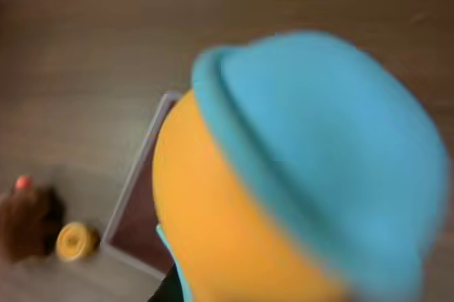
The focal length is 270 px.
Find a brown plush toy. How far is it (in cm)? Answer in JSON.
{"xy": [18, 226], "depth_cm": 38.8}
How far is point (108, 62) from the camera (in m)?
0.513
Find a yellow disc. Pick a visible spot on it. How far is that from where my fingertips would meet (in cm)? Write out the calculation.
Where the fingertips would meet: pixel (218, 250), depth ≈ 9.5 cm
Yellow disc: pixel (76, 240), depth ≈ 39.2 cm
Ahead = object depth − fingertip depth = 39.2 − 9.5 = 29.7 cm
Right of the fingertips ≈ -20.6 cm
Down from the fingertips ≈ 9.6 cm
Distance = √(ahead² + right² + down²) = √(29.7² + (-20.6)² + 9.6²) = 37.4 cm
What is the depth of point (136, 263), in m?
0.380
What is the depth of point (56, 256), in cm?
41.8
